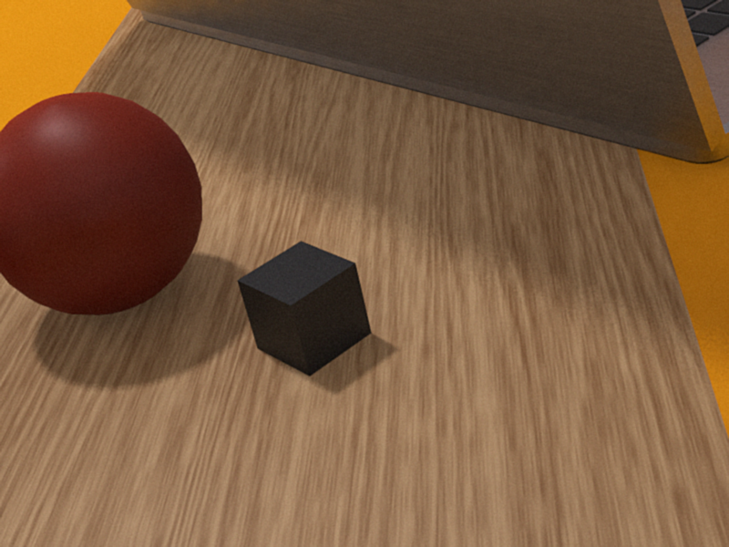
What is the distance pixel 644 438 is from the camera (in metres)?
0.259

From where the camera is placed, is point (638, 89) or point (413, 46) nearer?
point (638, 89)

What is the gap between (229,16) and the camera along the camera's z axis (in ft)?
1.708

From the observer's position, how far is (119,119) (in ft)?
1.054

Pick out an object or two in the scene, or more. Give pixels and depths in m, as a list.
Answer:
- block [305, 306]: 0.296 m

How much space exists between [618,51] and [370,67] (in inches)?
5.66

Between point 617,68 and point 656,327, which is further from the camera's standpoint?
point 617,68

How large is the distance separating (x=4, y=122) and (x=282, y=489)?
30.7 cm

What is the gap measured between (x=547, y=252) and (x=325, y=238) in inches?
2.91

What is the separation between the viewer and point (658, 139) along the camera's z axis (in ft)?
1.197

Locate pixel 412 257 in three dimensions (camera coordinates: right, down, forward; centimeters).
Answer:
(1.5, -0.5, 34.6)

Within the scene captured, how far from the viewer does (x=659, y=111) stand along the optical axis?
0.352m

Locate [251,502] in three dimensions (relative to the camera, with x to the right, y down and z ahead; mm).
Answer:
(-27, 54, 266)

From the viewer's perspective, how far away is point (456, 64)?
1.358 ft

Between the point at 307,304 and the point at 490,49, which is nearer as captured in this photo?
the point at 307,304

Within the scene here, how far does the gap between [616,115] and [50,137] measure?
0.584ft

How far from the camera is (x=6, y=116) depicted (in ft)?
1.703

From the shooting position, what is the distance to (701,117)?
1.118 feet
